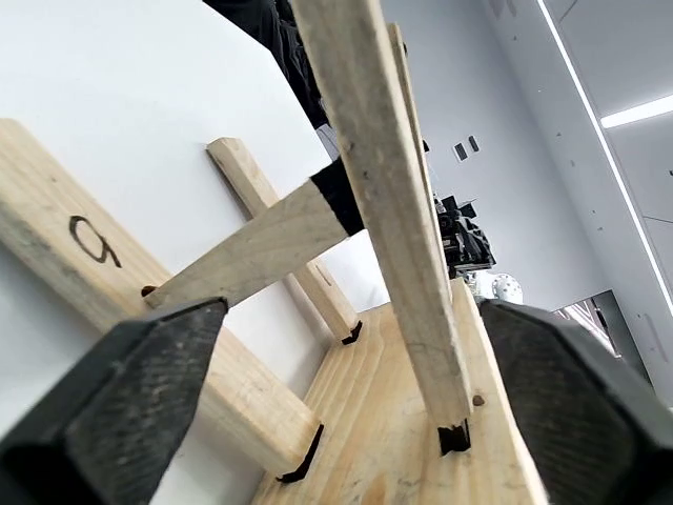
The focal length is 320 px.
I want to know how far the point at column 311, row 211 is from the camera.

Approx. 11.4 centimetres.

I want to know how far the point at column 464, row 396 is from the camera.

Approx. 12.2 centimetres.

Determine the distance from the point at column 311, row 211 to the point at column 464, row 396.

Approx. 9.0 centimetres.

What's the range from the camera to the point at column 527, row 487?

Approx. 10.4 centimetres.

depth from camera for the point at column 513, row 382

Approx. 8.1 centimetres.

